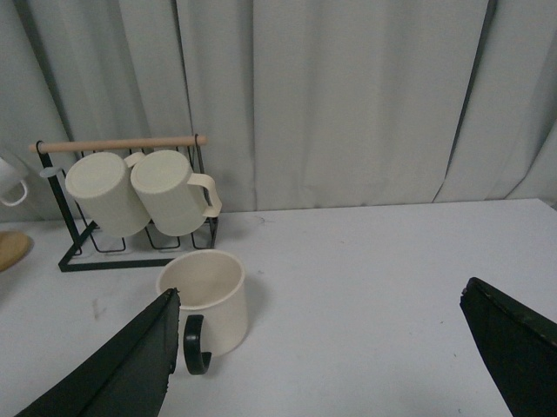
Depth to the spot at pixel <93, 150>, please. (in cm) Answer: 49.3cm
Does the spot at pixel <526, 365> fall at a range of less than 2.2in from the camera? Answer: no
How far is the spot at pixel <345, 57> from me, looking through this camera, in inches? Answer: 19.4in
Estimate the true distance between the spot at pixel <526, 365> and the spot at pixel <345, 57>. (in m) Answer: 0.492m
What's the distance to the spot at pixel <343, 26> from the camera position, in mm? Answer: 470mm
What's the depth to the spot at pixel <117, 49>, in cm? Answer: 47.3cm
